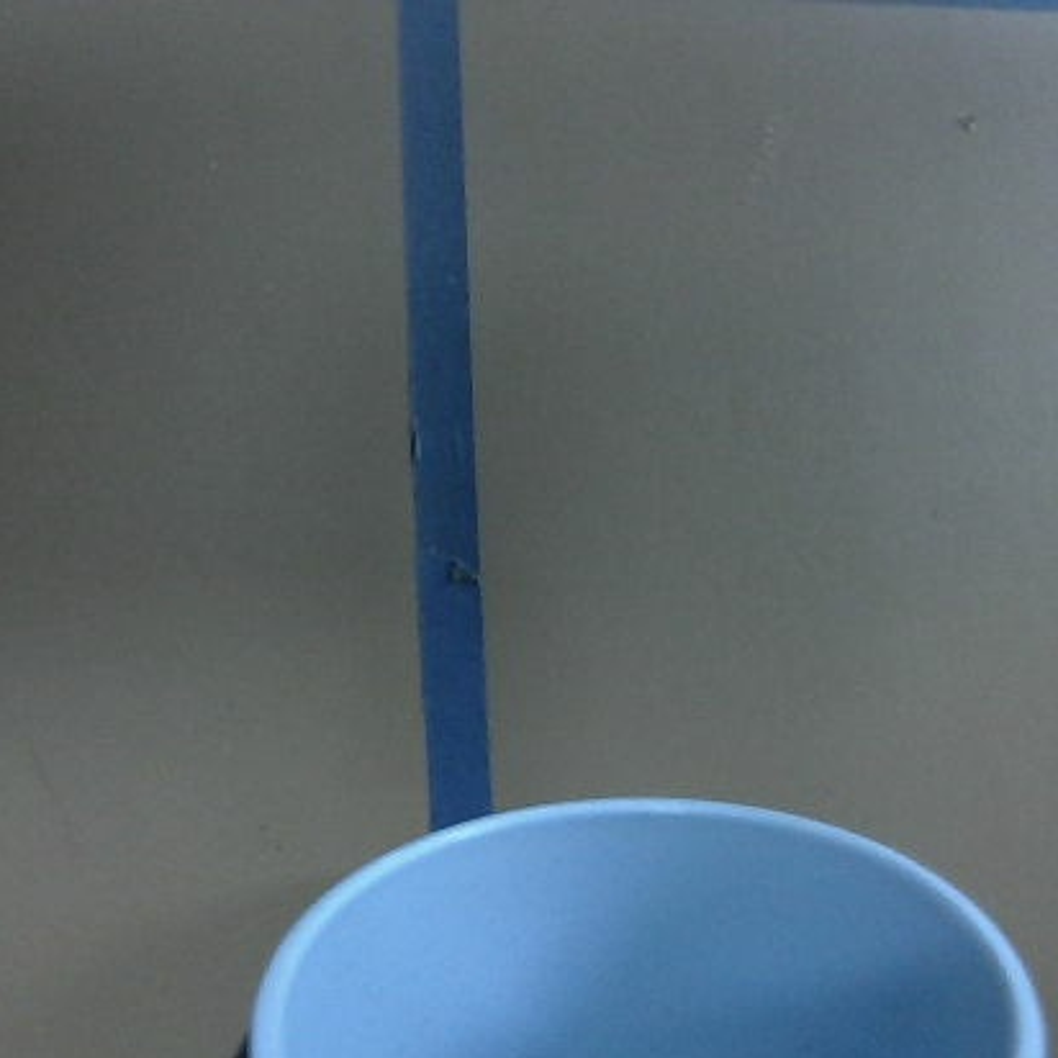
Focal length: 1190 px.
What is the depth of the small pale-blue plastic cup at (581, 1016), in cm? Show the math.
Physical span: about 9.1 cm
Endpoints: (255, 1016), (1041, 1016)
Span in pixels = 1041 - 255 = 786 px
Distance from the camera = focal length * physical span / span in pixels = 1190 * 9.1 / 786 = 13.8 cm
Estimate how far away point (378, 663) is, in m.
0.186
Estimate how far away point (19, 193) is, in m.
0.184
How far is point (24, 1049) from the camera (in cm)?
18.0
